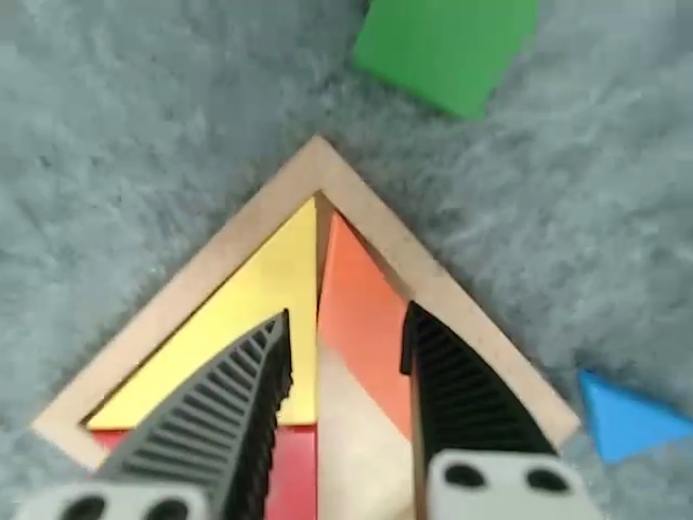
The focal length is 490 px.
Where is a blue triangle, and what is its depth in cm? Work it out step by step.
Pixel: (629, 423)
Edges: (610, 463), (639, 395)
Span in the image = sqrt((639 - 610)^2 + (463 - 395)^2) = 74 px
Physical span: about 2.3 cm
Distance from the camera = focal length * physical span / span in the image = 490 * 2.3 / 74 = 15.2 cm
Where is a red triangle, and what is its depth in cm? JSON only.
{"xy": [362, 313], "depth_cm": 13.7}
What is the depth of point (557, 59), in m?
0.123
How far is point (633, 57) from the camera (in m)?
0.122
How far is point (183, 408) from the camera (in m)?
0.090
